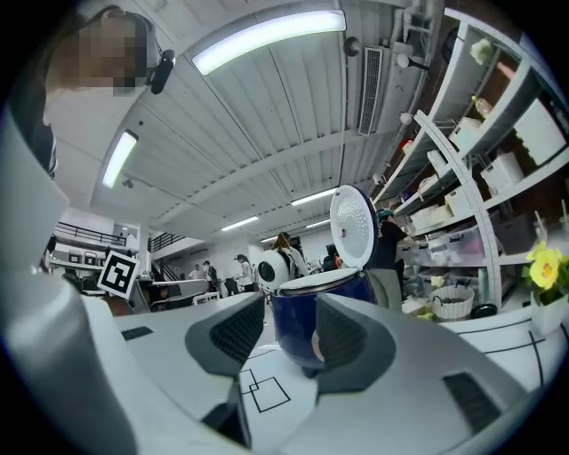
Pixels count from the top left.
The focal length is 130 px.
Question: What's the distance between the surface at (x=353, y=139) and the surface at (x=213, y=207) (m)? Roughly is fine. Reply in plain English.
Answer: approx 3.4 metres

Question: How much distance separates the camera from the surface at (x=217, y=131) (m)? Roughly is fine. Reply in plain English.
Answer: Roughly 1.4 metres.

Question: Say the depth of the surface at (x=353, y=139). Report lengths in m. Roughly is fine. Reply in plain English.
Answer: Close to 1.8 metres.

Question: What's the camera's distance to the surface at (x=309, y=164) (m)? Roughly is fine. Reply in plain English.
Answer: The surface at (x=309, y=164) sits about 2.6 metres away.

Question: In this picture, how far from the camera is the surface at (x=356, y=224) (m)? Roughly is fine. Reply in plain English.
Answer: 0.4 metres from the camera.

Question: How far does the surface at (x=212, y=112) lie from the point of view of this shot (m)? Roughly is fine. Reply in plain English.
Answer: Its depth is about 1.2 metres.

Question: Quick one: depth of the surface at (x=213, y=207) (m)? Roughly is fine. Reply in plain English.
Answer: The depth is 3.2 metres.

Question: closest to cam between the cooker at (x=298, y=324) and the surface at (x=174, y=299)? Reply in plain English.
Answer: It looks like the surface at (x=174, y=299) is nearer.

